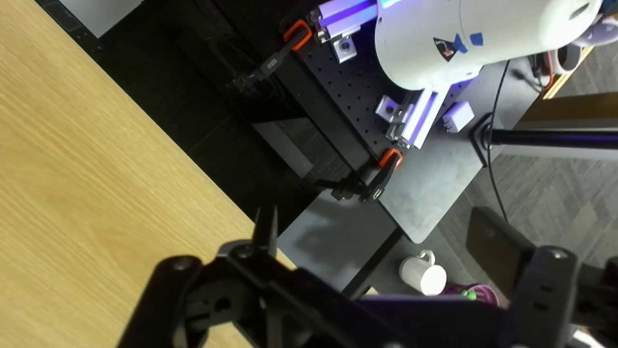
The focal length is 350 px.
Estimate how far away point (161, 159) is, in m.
0.472
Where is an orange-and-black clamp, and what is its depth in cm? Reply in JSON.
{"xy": [297, 35], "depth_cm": 52.0}
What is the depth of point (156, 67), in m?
1.154
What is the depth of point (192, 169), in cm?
49.2
